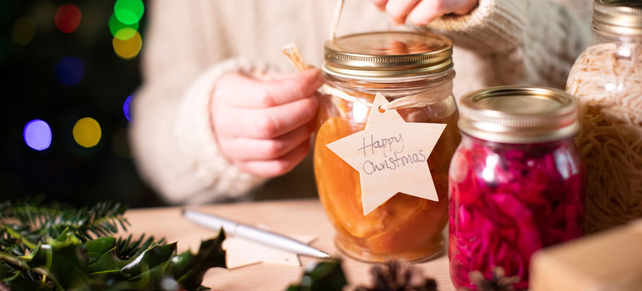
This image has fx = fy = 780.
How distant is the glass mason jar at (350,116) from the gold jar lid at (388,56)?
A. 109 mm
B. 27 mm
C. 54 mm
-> C
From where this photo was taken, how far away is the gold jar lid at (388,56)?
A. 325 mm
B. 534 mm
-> B
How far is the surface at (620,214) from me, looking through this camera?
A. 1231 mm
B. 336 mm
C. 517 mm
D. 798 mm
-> C
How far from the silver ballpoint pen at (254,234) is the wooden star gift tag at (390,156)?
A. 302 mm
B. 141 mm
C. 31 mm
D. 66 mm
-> B
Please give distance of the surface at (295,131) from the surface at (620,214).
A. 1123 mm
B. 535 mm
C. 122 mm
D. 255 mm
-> D
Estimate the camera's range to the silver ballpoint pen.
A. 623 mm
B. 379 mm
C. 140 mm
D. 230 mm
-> A
